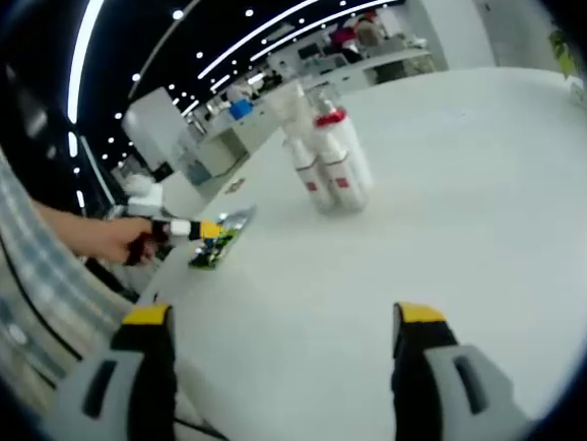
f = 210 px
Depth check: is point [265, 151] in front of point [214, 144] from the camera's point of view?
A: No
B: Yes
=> B
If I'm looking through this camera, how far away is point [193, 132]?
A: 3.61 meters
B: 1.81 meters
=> A
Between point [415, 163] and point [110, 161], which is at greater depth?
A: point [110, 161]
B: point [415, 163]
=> A
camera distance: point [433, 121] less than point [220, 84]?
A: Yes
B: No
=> A
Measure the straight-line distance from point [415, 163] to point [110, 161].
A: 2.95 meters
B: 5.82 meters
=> B
